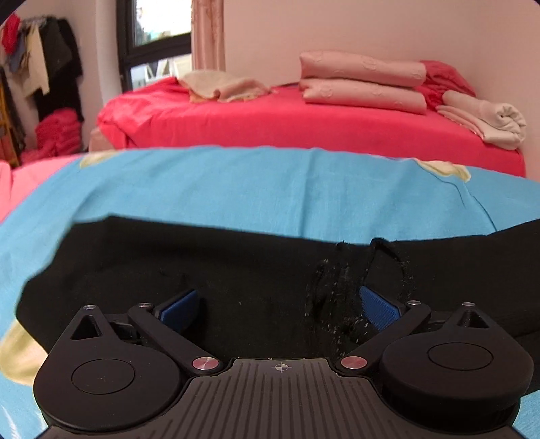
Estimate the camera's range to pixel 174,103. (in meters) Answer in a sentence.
From the lens, pixel 174,103 is about 0.837m away.
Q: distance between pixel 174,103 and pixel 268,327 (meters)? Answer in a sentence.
Taking depth into account, pixel 174,103 and pixel 268,327 are 0.979m apart.
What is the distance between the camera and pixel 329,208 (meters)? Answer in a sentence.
Pixel 329,208 appears at a camera distance of 0.234m.
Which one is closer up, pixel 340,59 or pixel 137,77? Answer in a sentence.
Out of pixel 340,59 and pixel 137,77, closest to the camera is pixel 340,59.
